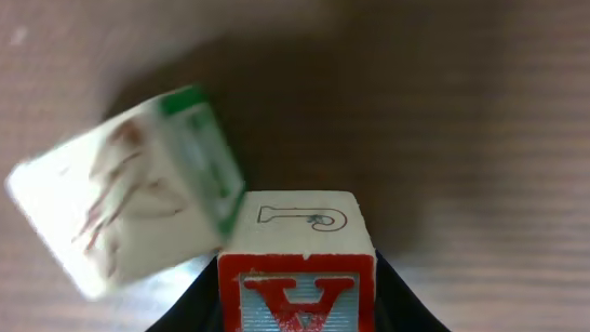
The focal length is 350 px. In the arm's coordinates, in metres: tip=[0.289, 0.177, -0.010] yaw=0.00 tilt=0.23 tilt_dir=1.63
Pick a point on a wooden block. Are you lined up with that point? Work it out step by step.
Wooden block: at (296, 270)
Spot straight below the gripper: (292, 277)
Error right in the image ≈ 0.001 m
Error up in the image ≈ 0.017 m
Image right, in the arm's axes = (cos(yaw), sin(yaw)) = (cos(0.00), sin(0.00)) = (1.000, 0.000)
Image up, in the arm's axes = (-sin(yaw), cos(yaw)) = (0.000, 1.000)
Move = error right × image right + error up × image up = 0.001 × (1.000, 0.000) + 0.017 × (0.000, 1.000) = (0.001, 0.017) m
New position = tip + move = (0.289, 0.177) + (0.001, 0.017) = (0.290, 0.194) m
Length of the move = √(0.001² + 0.017²) = 0.017 m
Lined up (within 0.02 m)? 0.017 < 0.02, so yes
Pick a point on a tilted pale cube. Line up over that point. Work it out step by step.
Tilted pale cube: at (135, 199)
Spot straight below the gripper: (292, 277)
Error right in the image ≈ -0.028 m
Error up in the image ≈ 0.032 m
Image right, in the arm's axes = (cos(yaw), sin(yaw)) = (cos(0.00), sin(0.00)) = (1.000, 0.000)
Image up, in the arm's axes = (-sin(yaw), cos(yaw)) = (0.000, 1.000)
Move = error right × image right + error up × image up = -0.028 × (1.000, 0.000) + 0.032 × (0.000, 1.000) = (-0.028, 0.032) m
New position = tip + move = (0.289, 0.177) + (-0.028, 0.032) = (0.261, 0.209) m
Length of the move = √((-0.028)² + 0.032²) = 0.043 m
Lined up to begin with (within 0.02 m)? 0.043 ≥ 0.02, so no
